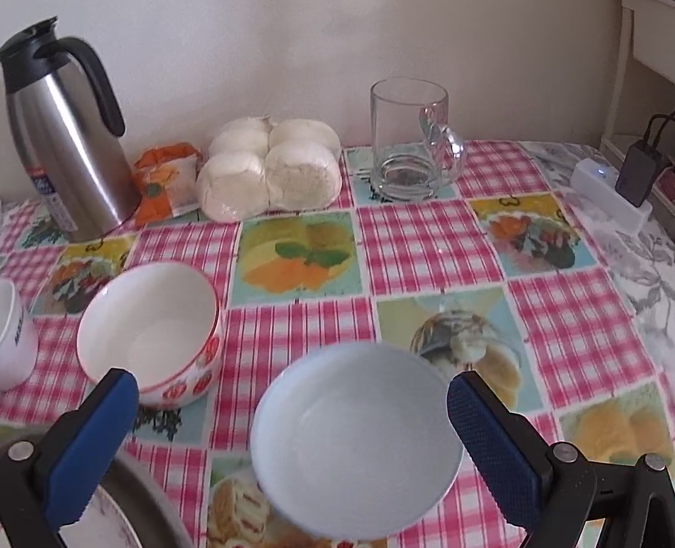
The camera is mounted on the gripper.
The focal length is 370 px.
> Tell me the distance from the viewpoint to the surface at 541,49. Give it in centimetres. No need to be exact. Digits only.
42
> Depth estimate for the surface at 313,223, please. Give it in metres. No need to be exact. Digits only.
0.38
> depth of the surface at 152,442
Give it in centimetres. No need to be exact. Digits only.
23
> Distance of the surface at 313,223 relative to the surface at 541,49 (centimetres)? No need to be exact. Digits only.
43
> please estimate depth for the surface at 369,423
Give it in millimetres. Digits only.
213
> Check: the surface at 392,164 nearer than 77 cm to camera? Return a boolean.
true
